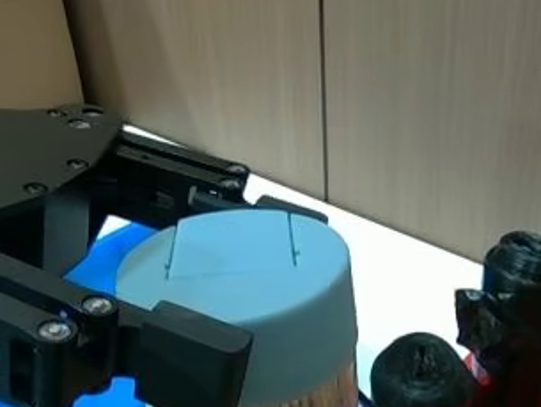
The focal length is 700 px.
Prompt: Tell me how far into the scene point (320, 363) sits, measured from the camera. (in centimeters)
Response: 13.4 cm

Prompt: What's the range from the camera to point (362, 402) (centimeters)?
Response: 26.3 cm

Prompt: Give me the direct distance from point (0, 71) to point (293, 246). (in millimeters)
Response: 786 mm

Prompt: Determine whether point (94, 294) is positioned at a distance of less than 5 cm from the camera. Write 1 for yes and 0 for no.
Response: 0

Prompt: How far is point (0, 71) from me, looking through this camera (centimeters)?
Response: 84.5 cm

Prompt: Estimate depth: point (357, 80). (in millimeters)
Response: 624 mm

